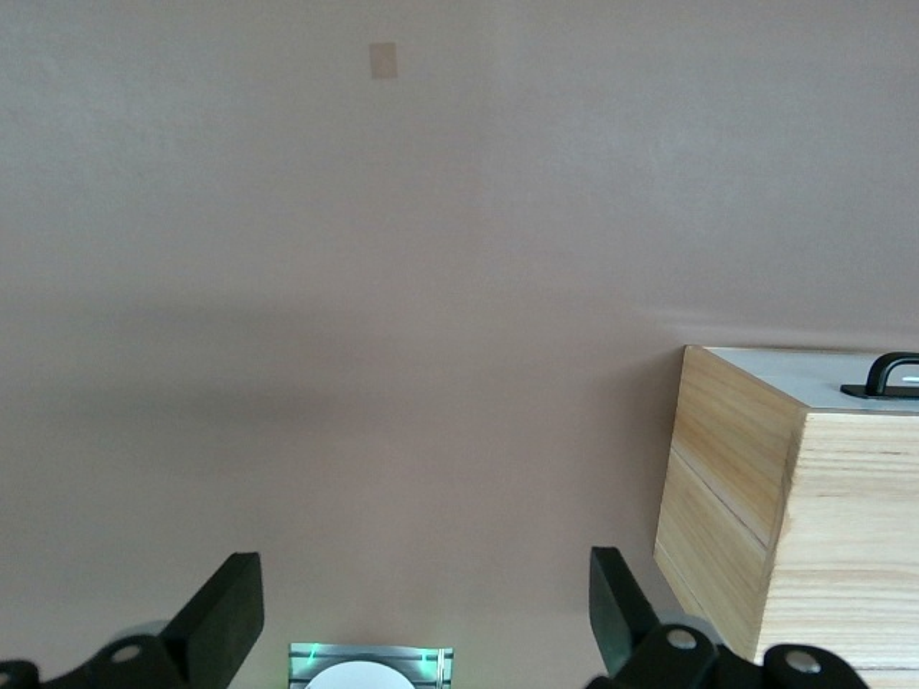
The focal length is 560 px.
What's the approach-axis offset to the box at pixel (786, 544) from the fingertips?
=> 233 mm
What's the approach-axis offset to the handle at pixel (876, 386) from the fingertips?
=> 260 mm
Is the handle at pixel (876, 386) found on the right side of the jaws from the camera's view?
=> yes
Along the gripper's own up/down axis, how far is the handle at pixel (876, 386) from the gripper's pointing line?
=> 12 mm up
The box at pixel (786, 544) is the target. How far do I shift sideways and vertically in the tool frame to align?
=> 246 mm right / 101 mm down
